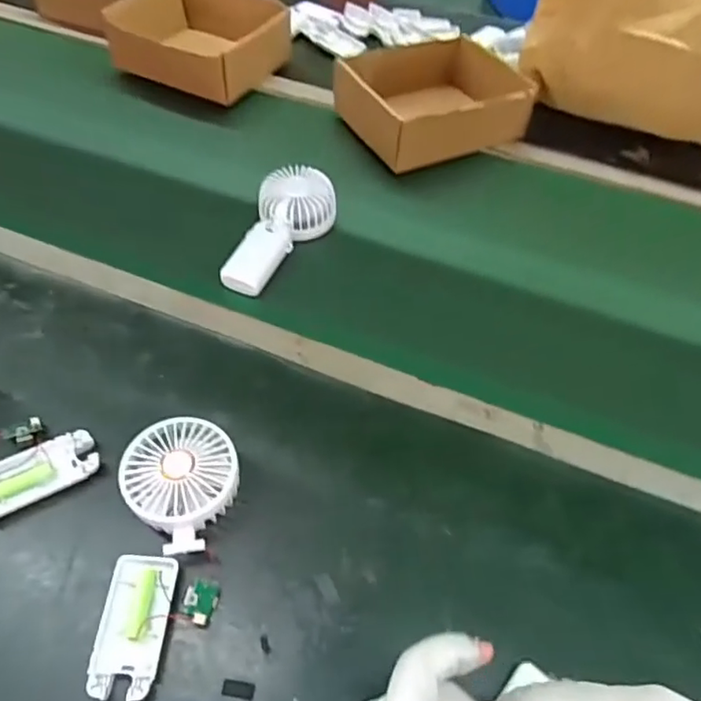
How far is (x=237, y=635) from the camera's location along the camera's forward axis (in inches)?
15.92

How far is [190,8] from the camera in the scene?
3.076ft

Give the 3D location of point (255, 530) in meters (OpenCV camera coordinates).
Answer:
(-0.076, 0.144, 0.453)

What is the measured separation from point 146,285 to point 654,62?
2.058 feet

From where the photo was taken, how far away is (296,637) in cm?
40.3

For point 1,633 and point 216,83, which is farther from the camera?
point 216,83

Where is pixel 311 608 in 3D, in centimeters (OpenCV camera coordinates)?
(-2.9, 19.0, 41.5)

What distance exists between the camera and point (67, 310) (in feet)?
1.90

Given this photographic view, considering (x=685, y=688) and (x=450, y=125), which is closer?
(x=685, y=688)

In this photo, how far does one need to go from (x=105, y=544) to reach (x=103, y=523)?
18 mm

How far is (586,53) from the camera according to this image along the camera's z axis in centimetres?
73.6

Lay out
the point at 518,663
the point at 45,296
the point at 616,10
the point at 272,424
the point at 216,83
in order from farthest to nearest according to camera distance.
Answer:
the point at 216,83, the point at 616,10, the point at 45,296, the point at 272,424, the point at 518,663

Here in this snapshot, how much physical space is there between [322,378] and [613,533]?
276 mm

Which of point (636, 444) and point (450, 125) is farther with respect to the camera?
point (450, 125)

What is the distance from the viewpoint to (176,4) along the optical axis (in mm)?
921

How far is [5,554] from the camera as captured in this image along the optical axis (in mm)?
441

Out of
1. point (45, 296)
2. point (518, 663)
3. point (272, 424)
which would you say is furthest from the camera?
point (45, 296)

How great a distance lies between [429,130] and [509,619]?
55.5cm

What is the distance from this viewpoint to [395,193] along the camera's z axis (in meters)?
0.84

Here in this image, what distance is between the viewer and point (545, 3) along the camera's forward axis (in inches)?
28.52

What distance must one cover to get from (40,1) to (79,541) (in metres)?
0.89

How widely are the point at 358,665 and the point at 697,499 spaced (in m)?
0.31

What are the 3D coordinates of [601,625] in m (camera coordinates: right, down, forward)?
(0.184, 0.202, 0.417)
